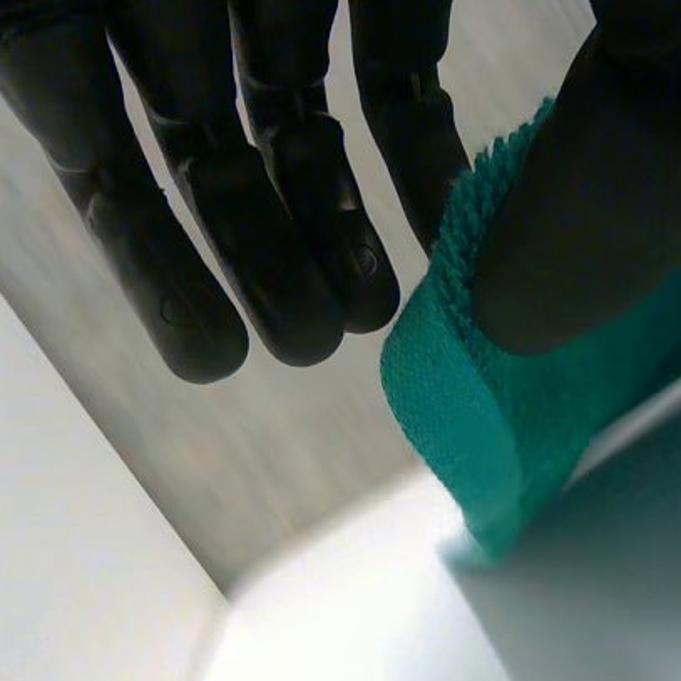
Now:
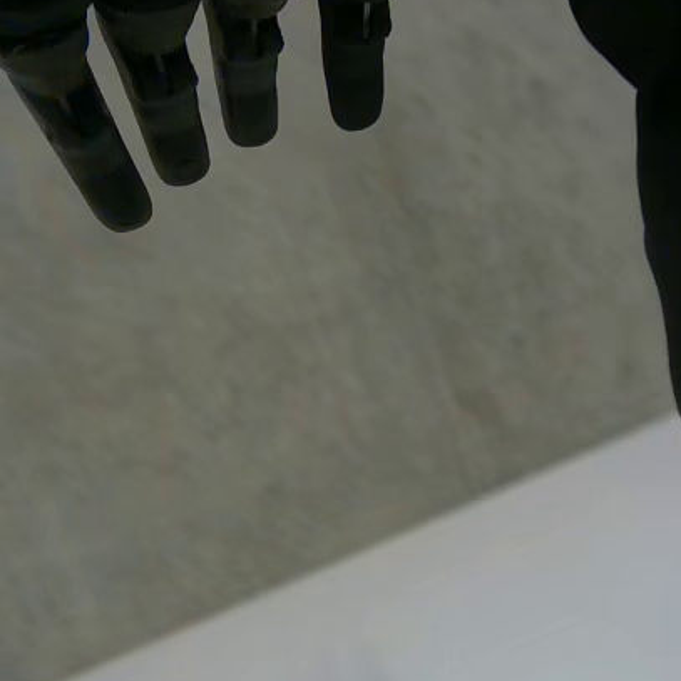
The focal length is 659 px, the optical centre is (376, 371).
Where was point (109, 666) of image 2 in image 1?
[343, 523]
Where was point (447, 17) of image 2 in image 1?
out of view
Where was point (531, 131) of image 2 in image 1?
out of view
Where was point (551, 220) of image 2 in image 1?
out of view
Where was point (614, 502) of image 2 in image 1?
out of view
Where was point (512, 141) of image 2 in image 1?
out of view
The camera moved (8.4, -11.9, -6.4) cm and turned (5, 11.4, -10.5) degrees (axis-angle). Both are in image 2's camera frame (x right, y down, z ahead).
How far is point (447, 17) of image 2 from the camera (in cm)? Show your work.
Match in image 1: out of view, so can't triangulate
Depth by eye ≈ 66.8 cm
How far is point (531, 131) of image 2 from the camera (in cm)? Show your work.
Match in image 1: out of view, so can't triangulate
Depth by eye ≈ 70.0 cm
